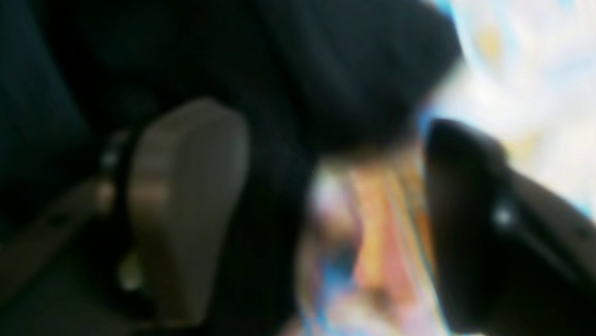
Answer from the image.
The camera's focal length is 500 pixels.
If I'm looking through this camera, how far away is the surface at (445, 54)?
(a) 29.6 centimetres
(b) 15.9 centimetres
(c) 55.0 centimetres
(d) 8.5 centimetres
(b)
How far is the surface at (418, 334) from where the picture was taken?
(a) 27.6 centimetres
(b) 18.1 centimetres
(b)
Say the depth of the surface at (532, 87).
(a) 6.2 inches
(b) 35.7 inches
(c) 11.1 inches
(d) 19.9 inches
(a)
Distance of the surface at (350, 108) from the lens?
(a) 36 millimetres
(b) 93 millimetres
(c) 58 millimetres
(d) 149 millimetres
(d)
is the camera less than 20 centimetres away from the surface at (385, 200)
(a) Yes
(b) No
(a)
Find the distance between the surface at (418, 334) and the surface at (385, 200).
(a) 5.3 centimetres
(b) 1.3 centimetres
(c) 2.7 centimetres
(a)
